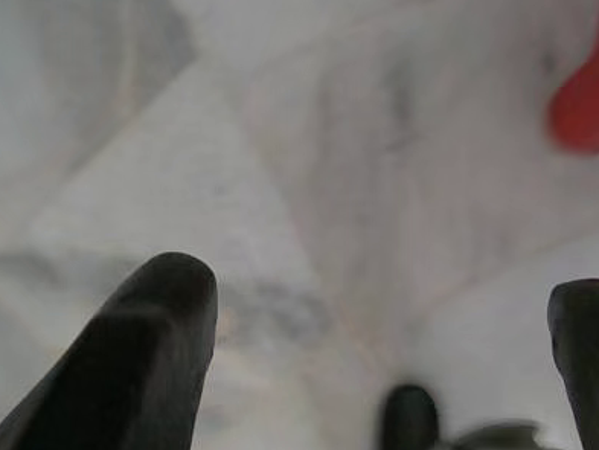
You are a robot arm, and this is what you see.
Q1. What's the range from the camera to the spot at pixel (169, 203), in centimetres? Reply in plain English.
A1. Looking through the camera, the spot at pixel (169, 203) is about 69.0 cm away.

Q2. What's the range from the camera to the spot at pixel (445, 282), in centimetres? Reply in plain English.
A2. Looking through the camera, the spot at pixel (445, 282) is about 65.4 cm away.

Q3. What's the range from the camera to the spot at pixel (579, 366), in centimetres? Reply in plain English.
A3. Looking through the camera, the spot at pixel (579, 366) is about 8.9 cm away.

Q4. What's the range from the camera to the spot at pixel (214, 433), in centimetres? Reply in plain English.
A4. Looking through the camera, the spot at pixel (214, 433) is about 65.9 cm away.

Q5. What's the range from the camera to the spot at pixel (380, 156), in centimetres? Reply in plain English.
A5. Looking through the camera, the spot at pixel (380, 156) is about 67.6 cm away.

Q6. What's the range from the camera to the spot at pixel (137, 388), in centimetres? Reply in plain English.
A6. Looking through the camera, the spot at pixel (137, 388) is about 6.5 cm away.

